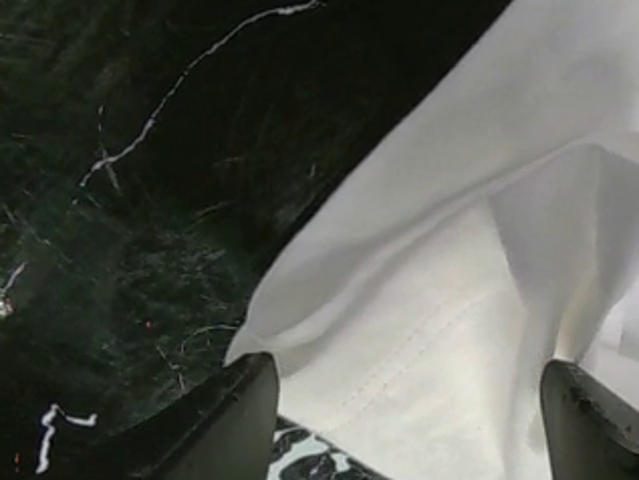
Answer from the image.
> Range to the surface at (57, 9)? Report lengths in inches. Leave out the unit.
5.3
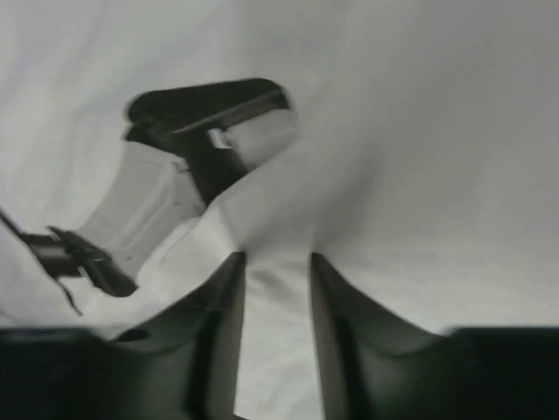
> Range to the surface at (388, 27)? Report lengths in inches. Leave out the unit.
4.4
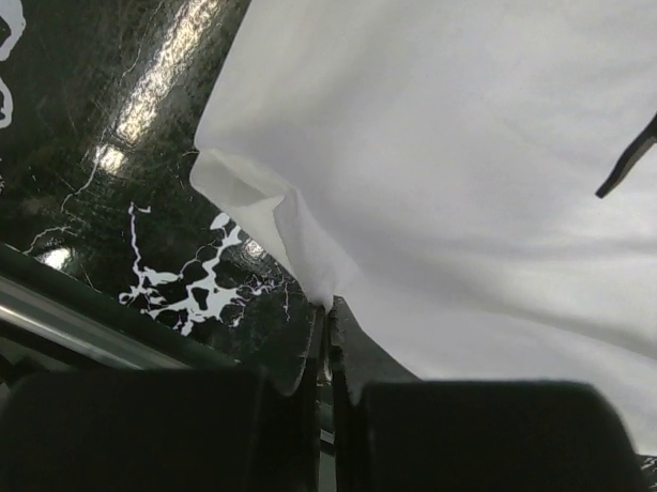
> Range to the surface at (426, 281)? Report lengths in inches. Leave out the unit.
10.0
